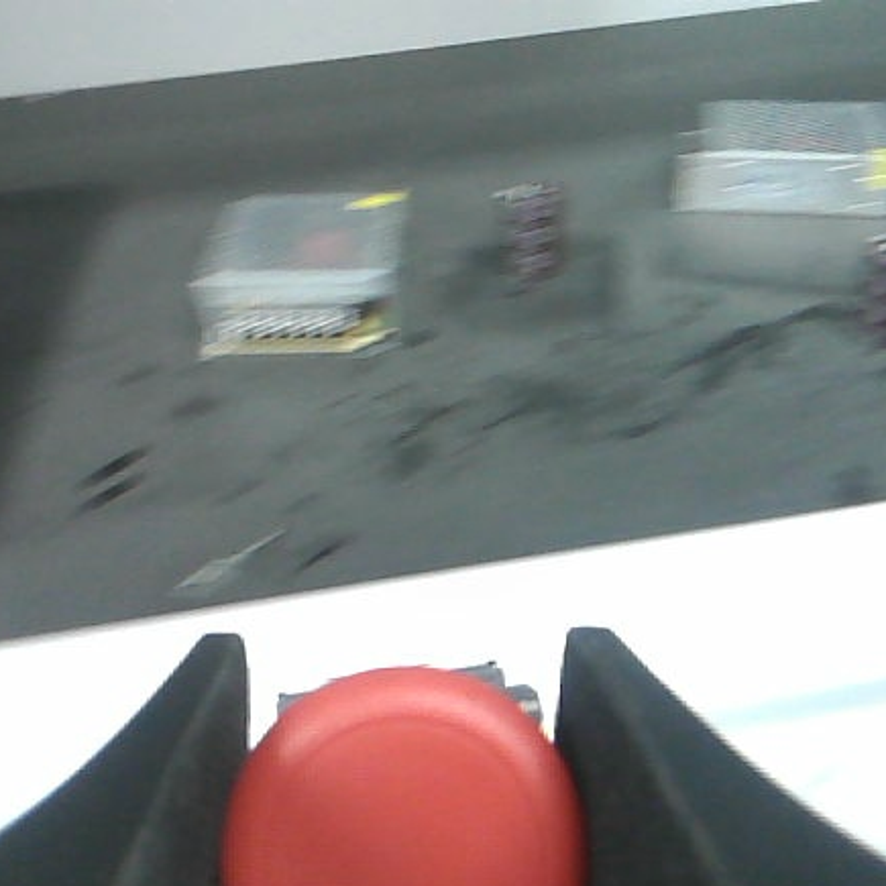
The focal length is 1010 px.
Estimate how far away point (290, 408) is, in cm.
50.2
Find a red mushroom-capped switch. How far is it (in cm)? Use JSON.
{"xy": [404, 840], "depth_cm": 8.2}
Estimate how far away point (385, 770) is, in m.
0.09
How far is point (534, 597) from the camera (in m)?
0.36
